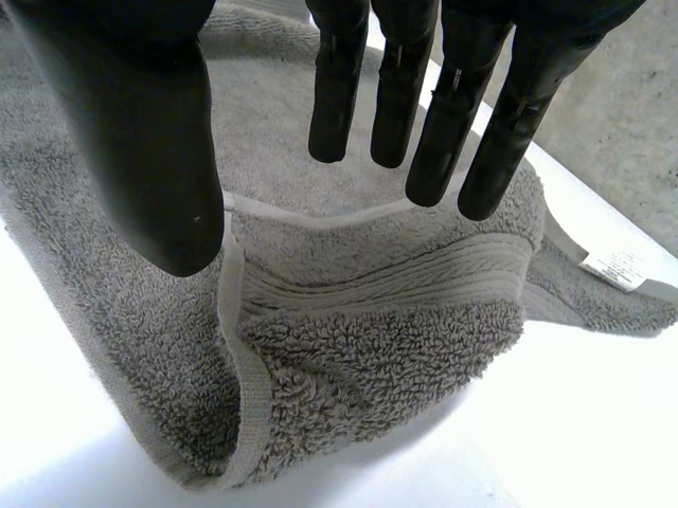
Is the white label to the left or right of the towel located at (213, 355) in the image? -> Right
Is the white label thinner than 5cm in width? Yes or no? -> Yes
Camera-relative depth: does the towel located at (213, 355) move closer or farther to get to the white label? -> Farther
